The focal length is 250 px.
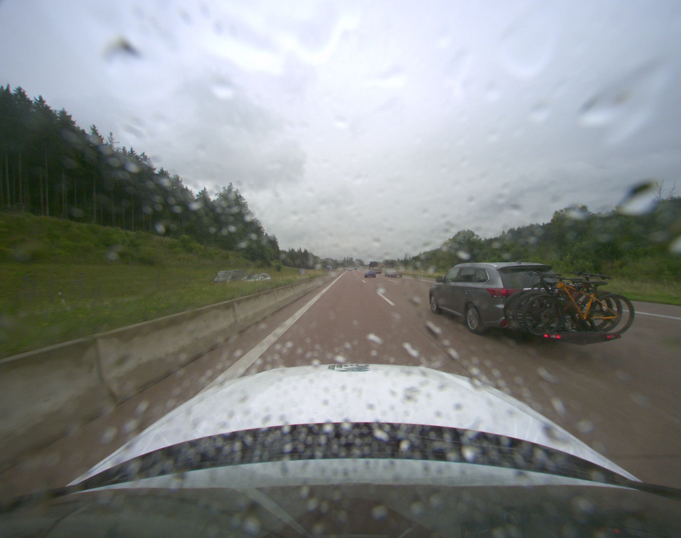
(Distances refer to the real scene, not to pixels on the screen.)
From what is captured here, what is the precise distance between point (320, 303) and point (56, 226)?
49.3m

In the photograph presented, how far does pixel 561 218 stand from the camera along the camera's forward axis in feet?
178

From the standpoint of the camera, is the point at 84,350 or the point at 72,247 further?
the point at 72,247

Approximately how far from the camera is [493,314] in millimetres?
5117

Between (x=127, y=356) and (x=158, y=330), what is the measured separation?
2.00 feet

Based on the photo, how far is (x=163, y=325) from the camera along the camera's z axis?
13.2ft

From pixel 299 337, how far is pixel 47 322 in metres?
3.86

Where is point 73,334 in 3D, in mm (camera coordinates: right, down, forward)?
(-3206, 781, 3001)

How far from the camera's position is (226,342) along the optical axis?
18.0 ft

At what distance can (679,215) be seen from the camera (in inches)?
1838

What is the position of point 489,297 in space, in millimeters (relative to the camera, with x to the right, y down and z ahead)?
(2943, 598, 5188)

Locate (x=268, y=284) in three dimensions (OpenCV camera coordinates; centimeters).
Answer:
(-292, 65, 973)

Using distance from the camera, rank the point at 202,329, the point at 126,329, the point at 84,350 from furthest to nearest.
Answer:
the point at 202,329, the point at 126,329, the point at 84,350

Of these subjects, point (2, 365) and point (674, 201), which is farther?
point (674, 201)

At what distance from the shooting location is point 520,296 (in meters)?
4.34

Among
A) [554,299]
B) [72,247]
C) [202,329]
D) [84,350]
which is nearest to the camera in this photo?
[84,350]

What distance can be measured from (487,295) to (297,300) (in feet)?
31.4

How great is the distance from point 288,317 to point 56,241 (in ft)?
144

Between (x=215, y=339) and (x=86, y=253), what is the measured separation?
42080mm

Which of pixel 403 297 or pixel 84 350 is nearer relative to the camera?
pixel 84 350

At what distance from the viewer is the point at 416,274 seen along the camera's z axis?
49.0 m

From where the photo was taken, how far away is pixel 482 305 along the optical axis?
5.47 m

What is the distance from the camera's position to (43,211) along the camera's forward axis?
1781 inches
